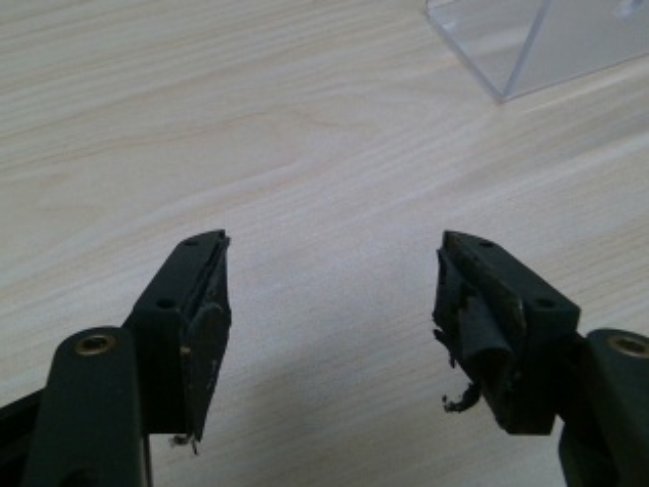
> I want to know how far the surface at (x=134, y=43) is from the surface at (x=381, y=414). (Unit: m)
Around 0.195 m
> Can you tell how far the surface at (x=555, y=35) is from the camera (m)?
Around 0.155 m
> Quick one: depth of the surface at (x=414, y=66) (m)?
Around 0.192 m
> Determine whether the surface at (x=134, y=43) is positioned farther from the camera than the surface at (x=381, y=414).
Yes
> Who is nearer to the camera, the surface at (x=476, y=289) or the surface at (x=62, y=113)?
The surface at (x=476, y=289)
> Depth of the surface at (x=170, y=35) from the viewer (m)?
Around 0.206 m
